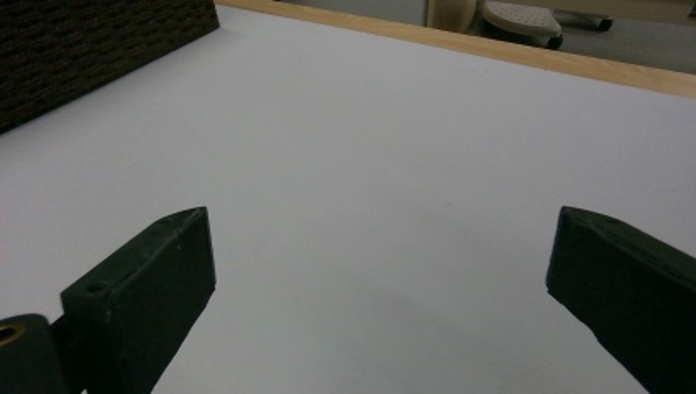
How far is the surface at [61, 251] from me, looking through this camera (mm)?
=> 239
How far from the camera would you say the surface at [365, 45] is (mm)?
=> 427
Say which is nearer to the lens: the surface at [196, 161] or the surface at [153, 363].
=> surface at [153, 363]
What's the range from the camera to the surface at [363, 166] (mm)?
=> 277
How far does the surface at [572, 46] lie from the point of view of this shot (mm)?
=> 1544
What's the depth to the surface at [373, 184] (mm)?
=> 263
Kindly provide the distance between the surface at [363, 166] and the surface at [153, 363]. [mm]
=> 221
